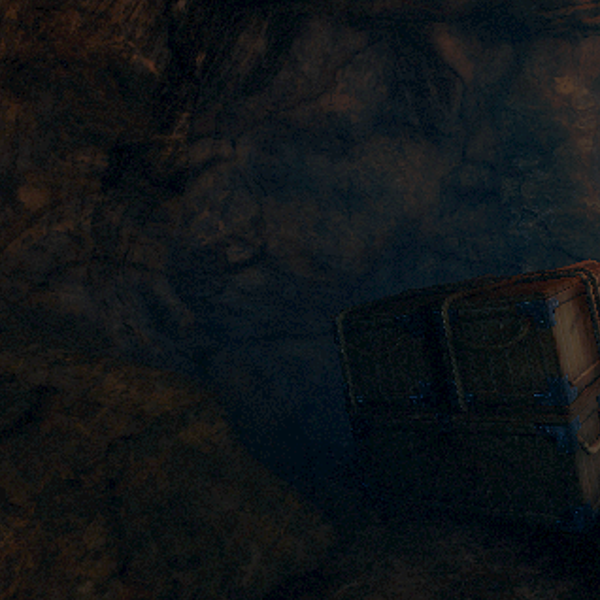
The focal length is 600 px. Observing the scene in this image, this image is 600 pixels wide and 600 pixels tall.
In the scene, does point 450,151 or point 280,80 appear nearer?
point 280,80

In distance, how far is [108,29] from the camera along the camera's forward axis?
484cm

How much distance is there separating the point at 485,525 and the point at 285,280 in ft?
13.3

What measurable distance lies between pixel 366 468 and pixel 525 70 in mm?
6521

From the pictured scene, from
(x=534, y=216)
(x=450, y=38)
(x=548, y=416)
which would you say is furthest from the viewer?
(x=534, y=216)

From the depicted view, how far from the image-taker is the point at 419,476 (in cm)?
546

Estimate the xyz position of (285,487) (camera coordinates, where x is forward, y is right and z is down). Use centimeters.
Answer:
(514, -9, 145)

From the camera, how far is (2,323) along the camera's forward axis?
5.14 metres

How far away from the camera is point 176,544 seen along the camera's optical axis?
453 cm

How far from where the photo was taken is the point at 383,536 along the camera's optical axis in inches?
201

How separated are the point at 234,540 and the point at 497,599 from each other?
1.82m

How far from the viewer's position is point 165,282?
7.23 meters

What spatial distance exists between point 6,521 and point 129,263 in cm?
326

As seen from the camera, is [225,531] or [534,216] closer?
[225,531]

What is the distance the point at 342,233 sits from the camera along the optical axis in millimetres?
8399

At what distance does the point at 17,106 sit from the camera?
195 inches

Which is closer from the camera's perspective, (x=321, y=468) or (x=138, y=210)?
(x=138, y=210)

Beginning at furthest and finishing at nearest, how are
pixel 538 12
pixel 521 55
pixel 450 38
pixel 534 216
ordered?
pixel 534 216, pixel 521 55, pixel 450 38, pixel 538 12

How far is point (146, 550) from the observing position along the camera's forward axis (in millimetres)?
4365

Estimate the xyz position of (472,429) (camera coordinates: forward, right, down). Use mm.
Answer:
(5001, 1401, 1000)

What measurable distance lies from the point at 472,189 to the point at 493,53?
7.33ft

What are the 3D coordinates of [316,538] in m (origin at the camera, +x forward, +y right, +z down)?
(4.90, 0.14, 1.75)

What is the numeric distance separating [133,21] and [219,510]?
401cm
